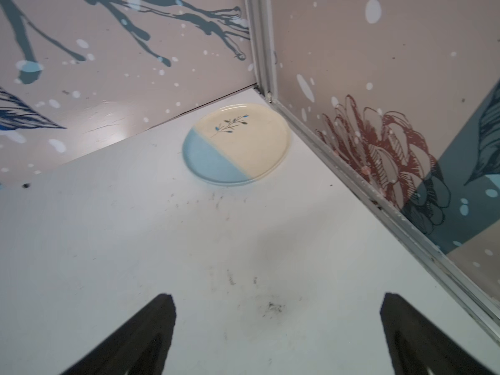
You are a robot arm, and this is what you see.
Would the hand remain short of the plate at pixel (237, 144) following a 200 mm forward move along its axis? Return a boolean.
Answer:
true
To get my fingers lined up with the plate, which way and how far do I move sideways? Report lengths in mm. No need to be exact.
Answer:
left 79 mm
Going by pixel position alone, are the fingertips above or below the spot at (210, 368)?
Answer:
above
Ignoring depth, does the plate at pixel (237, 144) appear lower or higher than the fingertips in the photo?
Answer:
higher
